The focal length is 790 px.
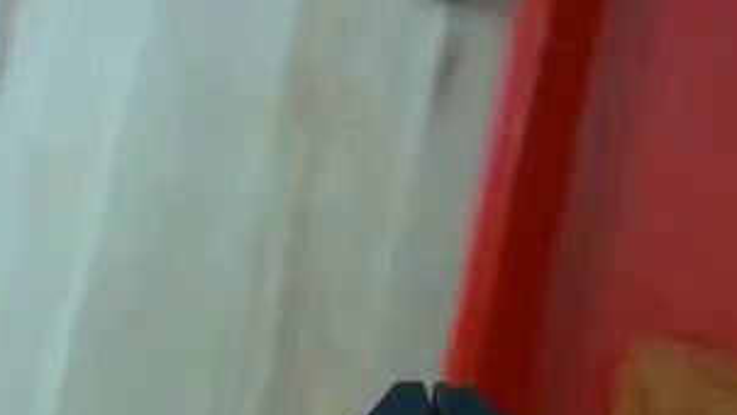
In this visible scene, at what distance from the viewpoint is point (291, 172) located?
0.768 ft

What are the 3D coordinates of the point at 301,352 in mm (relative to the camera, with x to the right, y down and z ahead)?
(-19, 42, 224)

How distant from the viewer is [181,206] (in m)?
0.24

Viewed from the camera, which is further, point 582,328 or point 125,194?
point 125,194

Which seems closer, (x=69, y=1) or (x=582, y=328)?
(x=582, y=328)

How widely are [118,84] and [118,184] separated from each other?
31mm

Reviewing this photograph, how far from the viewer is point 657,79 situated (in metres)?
0.22

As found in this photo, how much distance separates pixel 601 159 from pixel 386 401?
140 mm

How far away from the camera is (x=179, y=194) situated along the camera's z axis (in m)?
0.24

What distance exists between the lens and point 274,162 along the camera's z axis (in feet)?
0.77

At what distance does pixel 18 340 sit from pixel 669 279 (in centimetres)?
19.1

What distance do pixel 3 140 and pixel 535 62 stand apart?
0.540 feet

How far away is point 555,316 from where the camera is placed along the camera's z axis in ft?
0.69

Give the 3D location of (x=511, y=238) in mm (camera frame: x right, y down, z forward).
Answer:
(37, 8, 207)

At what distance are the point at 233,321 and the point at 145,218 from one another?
4.2 cm

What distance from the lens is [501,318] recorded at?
20.5 cm

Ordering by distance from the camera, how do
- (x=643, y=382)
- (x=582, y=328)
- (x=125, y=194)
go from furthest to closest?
1. (x=125, y=194)
2. (x=582, y=328)
3. (x=643, y=382)

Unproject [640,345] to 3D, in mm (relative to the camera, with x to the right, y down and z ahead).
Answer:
(70, 36, 200)

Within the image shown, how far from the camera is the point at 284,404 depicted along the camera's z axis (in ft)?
0.73

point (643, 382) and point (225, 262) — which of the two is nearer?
point (643, 382)

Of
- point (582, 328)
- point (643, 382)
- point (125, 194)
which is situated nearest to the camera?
point (643, 382)

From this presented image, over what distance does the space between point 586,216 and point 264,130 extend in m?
0.10

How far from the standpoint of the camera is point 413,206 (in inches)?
8.91
